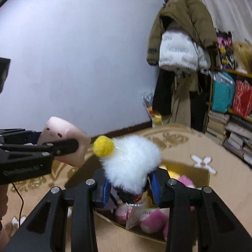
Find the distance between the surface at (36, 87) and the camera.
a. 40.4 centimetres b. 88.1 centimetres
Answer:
b
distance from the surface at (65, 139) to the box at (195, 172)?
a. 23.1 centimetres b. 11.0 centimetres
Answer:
a
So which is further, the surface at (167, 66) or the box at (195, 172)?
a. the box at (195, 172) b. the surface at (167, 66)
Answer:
b
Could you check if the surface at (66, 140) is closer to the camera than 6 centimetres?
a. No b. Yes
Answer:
a
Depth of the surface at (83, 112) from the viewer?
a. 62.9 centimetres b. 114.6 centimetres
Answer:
b
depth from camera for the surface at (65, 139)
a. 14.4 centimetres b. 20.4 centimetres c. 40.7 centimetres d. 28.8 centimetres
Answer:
a
